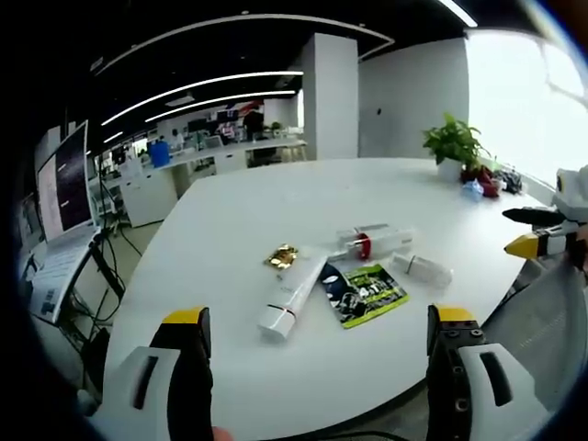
<question>Roughly how far is the small white tube @ 423,267 from the potted plant @ 452,144 in the actual scene?</question>
<answer>Approximately 806 millimeters.</answer>
<question>Camera-to-white table @ 275,202 range?</question>
<answer>Approximately 610 millimeters.</answer>
<question>Quick one: the long white tube @ 293,296 nearer the lens than the small white tube @ 423,267? (Y/N)</question>
<answer>Y.</answer>
<question>How far back from the lens is the potted plant @ 452,144?</question>
<answer>Approximately 718 millimeters.</answer>
<question>depth of the crumpled gold wrapper @ 280,257</question>
<answer>Approximately 370 millimeters.</answer>
